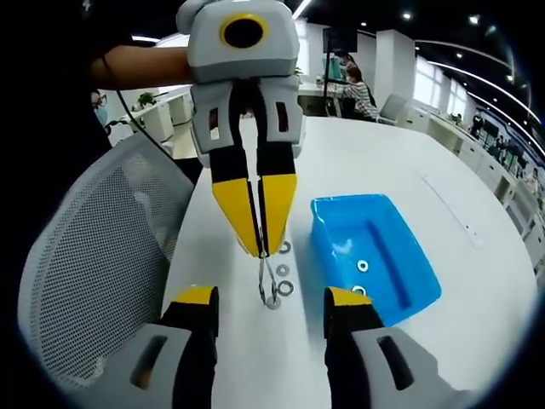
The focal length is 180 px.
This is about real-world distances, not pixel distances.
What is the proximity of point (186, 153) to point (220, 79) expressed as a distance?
244.7cm

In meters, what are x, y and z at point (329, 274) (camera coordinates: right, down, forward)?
(0.059, 0.071, 0.176)

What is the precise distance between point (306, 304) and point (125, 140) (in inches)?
13.84

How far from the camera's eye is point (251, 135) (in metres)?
0.54

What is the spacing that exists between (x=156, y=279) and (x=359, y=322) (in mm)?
262

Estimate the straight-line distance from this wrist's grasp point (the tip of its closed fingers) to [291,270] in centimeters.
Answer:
8.7

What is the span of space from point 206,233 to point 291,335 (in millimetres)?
181

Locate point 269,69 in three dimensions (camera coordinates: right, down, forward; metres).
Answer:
(-0.003, -0.098, 0.100)

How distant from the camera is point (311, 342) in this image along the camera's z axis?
0.468ft

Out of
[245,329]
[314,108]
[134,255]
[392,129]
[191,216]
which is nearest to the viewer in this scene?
[245,329]

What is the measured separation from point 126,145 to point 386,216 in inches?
16.37

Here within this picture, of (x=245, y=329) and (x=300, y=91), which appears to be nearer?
(x=245, y=329)

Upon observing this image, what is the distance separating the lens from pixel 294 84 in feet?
0.37

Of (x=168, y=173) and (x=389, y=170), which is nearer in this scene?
(x=168, y=173)

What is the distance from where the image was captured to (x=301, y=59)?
289.8cm

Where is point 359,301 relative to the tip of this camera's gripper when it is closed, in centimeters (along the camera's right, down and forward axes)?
(4.3, -1.1, -4.4)

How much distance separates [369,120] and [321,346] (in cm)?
229.4

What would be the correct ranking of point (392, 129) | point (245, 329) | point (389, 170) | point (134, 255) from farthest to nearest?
point (392, 129) → point (389, 170) → point (134, 255) → point (245, 329)

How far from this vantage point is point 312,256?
223 millimetres

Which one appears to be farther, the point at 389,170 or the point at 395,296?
the point at 389,170

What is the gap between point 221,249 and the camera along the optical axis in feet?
0.76

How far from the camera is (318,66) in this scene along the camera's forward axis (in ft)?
9.70

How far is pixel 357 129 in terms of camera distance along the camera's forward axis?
612mm

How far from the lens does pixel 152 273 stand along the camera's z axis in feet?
0.67

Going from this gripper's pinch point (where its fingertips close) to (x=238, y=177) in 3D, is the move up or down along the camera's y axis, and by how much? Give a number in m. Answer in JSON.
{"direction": "up", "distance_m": 0.079}

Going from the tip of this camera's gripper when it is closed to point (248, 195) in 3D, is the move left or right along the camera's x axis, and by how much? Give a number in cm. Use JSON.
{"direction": "left", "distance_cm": 1.9}

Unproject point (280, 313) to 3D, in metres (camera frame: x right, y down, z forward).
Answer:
(0.007, 0.113, 0.169)
